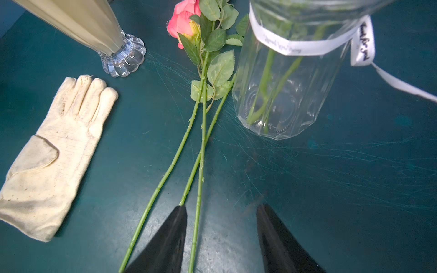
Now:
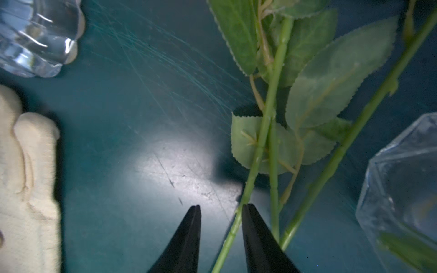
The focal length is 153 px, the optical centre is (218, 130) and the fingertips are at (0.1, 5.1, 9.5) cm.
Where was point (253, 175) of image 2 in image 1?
[197, 102]
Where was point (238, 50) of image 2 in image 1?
[193, 60]
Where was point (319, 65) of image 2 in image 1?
[214, 61]
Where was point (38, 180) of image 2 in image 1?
[99, 116]
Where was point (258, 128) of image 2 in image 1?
[199, 84]
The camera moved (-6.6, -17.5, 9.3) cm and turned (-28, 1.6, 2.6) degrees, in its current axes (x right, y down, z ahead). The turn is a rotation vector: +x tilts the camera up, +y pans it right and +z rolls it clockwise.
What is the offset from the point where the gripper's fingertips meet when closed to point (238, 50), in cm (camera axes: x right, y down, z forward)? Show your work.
Match in image 1: (193, 60)
Lens distortion: small, but non-square pixels can throw off triangulation
Depth ~ 7.9 cm
Right of the camera ~ 1.0 cm
Down from the camera ~ -3.8 cm
Offset = (right, down, depth) - fingertips = (1.0, -3.8, 7.9) - (0.1, 5.1, 9.5) = (0.9, -8.9, -1.6) cm
Between the fingers? no
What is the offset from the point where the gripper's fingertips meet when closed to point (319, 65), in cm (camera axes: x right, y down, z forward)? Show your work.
Match in image 1: (214, 61)
Lens distortion: small, but non-square pixels can throw off triangulation
Depth ~ 9.0 cm
Right of the camera ~ 6.0 cm
Down from the camera ~ -3.5 cm
Offset = (right, down, depth) - fingertips = (6.0, -3.5, 9.0) - (0.1, 5.1, 9.5) = (5.9, -8.6, -0.5) cm
Between the fingers? no
